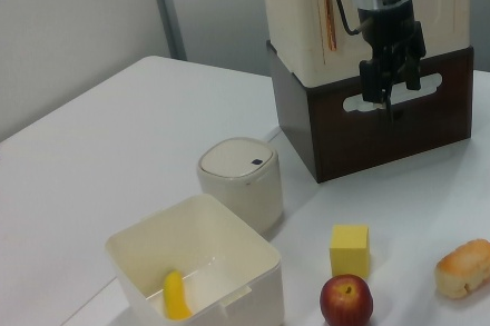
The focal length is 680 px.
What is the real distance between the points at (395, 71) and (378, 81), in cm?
4.2
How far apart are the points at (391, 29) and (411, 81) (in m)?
0.15
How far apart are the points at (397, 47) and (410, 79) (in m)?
0.10
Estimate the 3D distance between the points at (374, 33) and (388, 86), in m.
0.08
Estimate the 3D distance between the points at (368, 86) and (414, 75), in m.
0.12
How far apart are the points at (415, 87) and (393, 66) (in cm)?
10.5
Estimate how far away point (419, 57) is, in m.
1.01
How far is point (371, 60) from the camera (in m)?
0.91
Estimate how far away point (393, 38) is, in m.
0.91
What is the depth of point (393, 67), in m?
0.94
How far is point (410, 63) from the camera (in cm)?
101.3
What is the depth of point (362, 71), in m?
0.92
